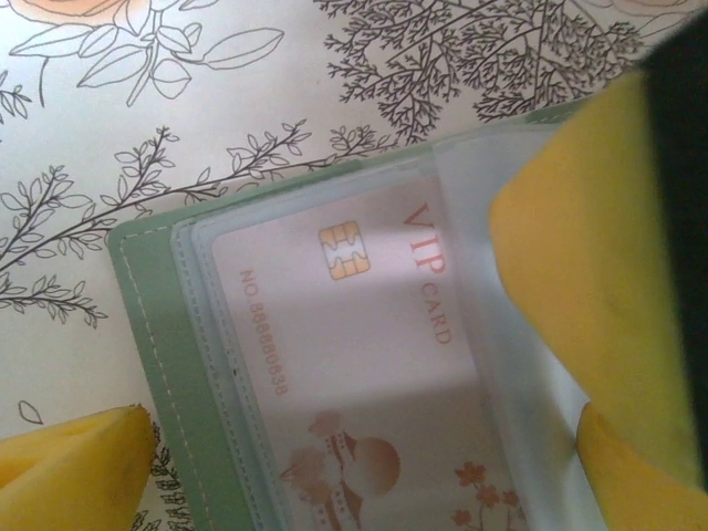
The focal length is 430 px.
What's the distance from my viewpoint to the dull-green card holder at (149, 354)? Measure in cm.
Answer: 9.4 cm
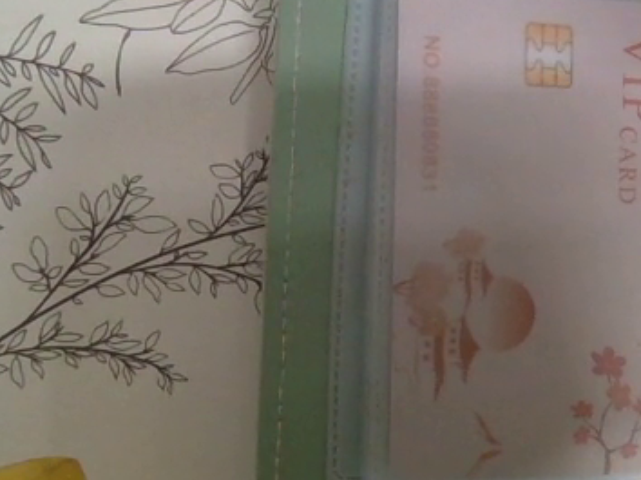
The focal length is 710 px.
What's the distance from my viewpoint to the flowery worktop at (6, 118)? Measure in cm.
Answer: 13.3 cm
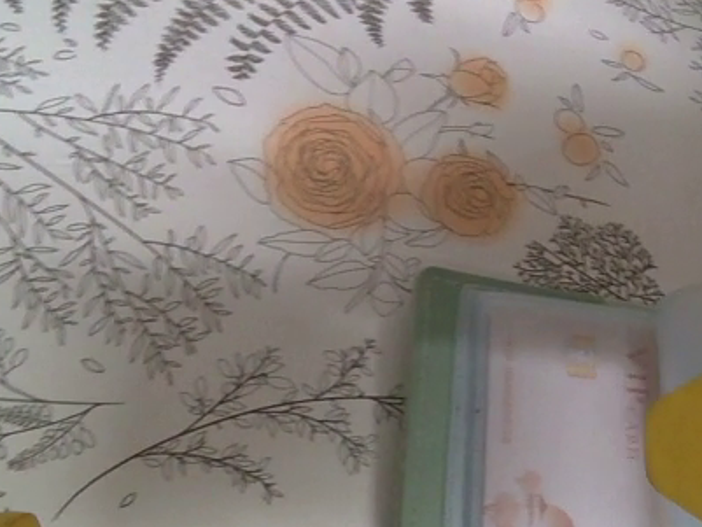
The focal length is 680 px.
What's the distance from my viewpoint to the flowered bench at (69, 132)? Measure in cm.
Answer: 18.8 cm
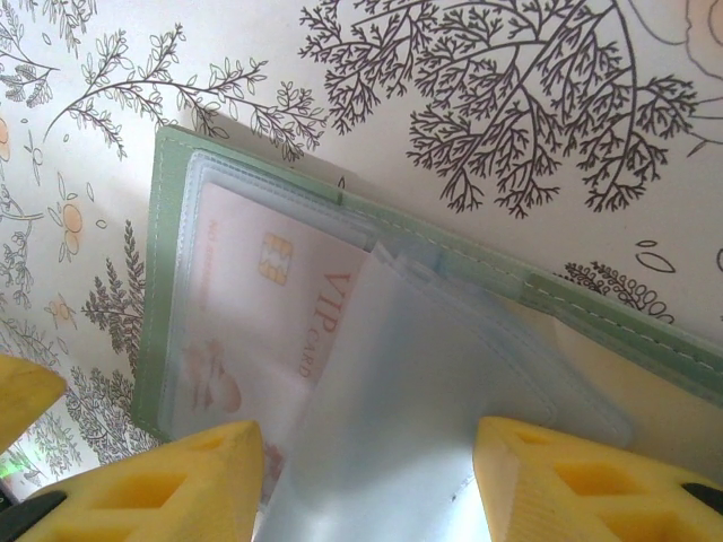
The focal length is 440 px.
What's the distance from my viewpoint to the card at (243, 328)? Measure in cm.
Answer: 11.7 cm
